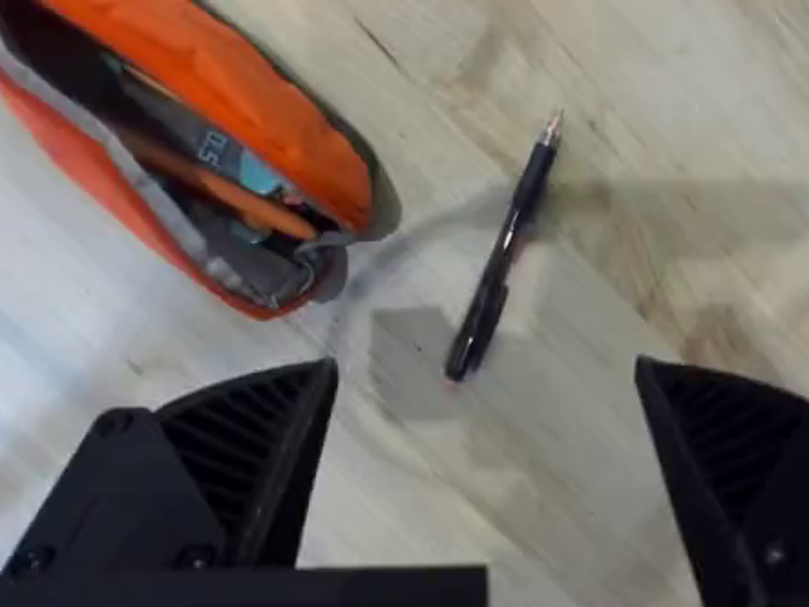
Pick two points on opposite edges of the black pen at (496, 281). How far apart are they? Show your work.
Physical span: about 14.1 cm
Edges: (455, 381), (562, 121)
Span in the image = sqrt((562 - 455)^2 + (381 - 121)^2) = 281 px
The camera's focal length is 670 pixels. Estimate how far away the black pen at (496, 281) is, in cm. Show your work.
Depth = focal length * physical span / span in the image = 670 * 14.1 / 281 = 33.6 cm
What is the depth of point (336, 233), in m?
0.30
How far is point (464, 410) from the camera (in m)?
0.36
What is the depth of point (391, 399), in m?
0.36
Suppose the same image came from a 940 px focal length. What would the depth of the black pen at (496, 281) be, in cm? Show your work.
Depth = focal length * physical span / span in the image = 940 * 14.1 / 281 = 47.2 cm
